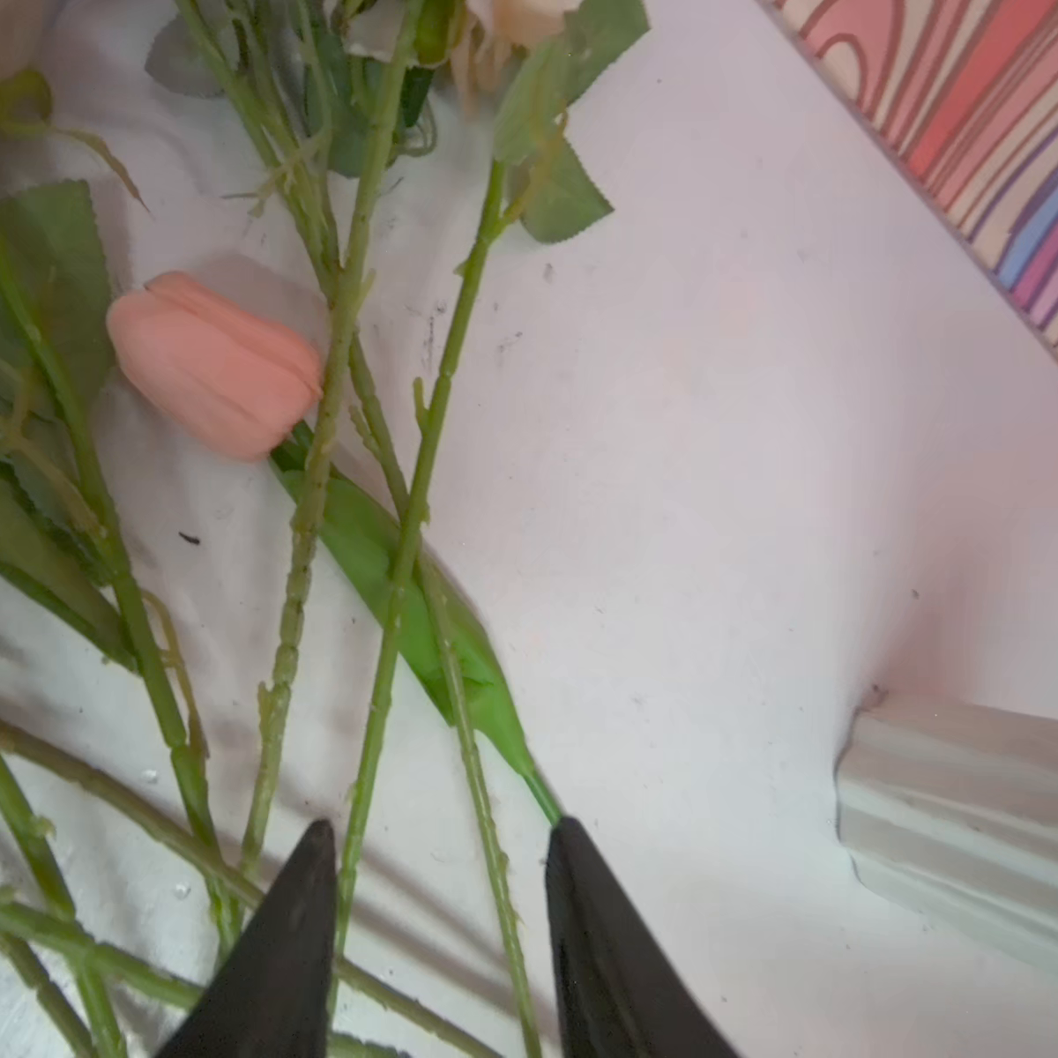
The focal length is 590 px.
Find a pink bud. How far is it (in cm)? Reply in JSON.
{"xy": [211, 361], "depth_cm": 13.0}
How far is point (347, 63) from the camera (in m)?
0.156
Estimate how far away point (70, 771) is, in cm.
14.1
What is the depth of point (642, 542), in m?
0.215
